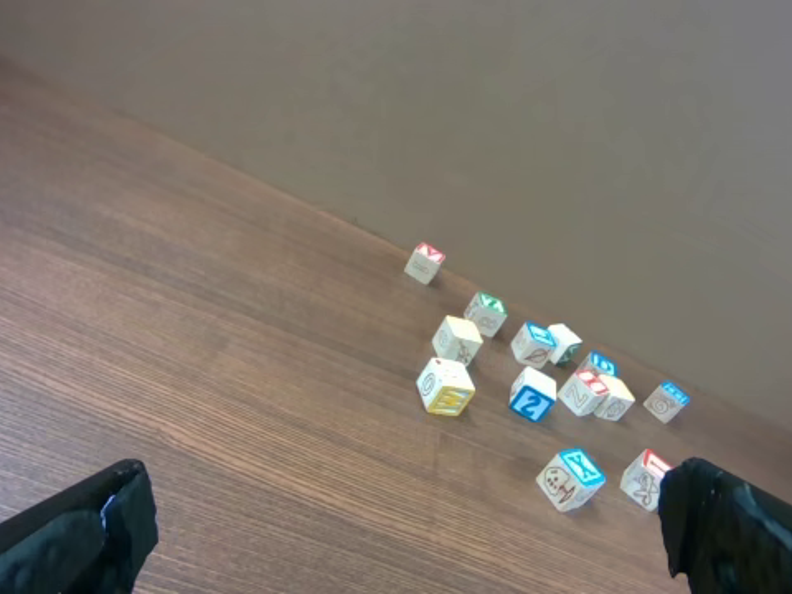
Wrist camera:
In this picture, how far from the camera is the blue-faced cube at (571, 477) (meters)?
Approximately 0.37 m
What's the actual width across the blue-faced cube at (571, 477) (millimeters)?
Approximately 40 mm
